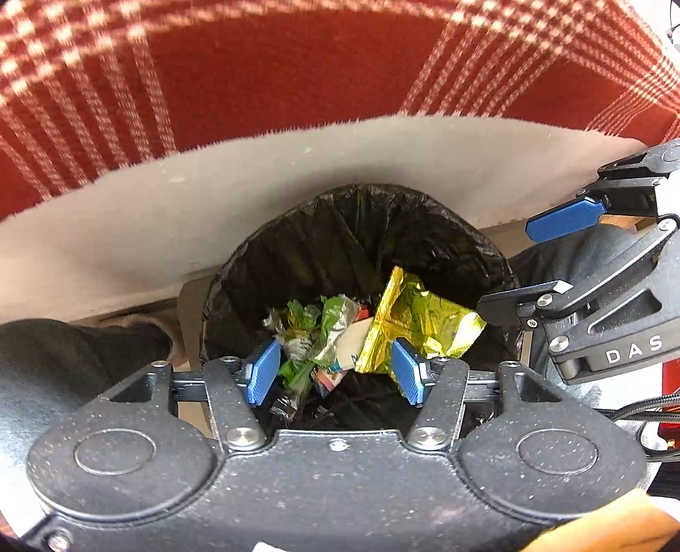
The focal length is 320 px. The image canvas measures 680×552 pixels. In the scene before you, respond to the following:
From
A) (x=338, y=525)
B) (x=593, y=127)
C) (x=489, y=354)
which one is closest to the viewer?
(x=338, y=525)

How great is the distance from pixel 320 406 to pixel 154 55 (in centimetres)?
37.4

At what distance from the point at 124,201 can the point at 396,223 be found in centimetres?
26.4

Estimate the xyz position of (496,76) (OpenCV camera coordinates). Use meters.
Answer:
(0.093, -0.112, 0.144)

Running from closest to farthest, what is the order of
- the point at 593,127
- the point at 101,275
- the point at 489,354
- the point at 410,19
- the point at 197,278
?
the point at 410,19 < the point at 593,127 < the point at 489,354 < the point at 101,275 < the point at 197,278

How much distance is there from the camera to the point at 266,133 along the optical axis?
147mm

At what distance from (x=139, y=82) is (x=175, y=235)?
0.884 feet

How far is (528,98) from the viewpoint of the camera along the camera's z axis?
6.55 inches

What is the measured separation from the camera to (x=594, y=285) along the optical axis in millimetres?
87

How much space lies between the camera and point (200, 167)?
0.237 metres

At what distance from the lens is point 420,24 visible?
4.01 inches

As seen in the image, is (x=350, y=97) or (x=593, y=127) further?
(x=593, y=127)

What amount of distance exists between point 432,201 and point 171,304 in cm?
48.1

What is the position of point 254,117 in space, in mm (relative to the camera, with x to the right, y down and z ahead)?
(-39, -71, 134)

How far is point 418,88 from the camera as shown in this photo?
148 mm

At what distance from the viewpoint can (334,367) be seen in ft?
1.251

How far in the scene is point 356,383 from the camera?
1.256 feet

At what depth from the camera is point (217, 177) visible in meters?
0.258

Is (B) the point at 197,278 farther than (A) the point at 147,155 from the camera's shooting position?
Yes

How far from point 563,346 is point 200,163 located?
0.865 ft

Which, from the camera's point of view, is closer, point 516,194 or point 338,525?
point 338,525

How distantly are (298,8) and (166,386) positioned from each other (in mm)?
130

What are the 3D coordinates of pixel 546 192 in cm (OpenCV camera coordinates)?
(44.8, -16.1, 56.3)
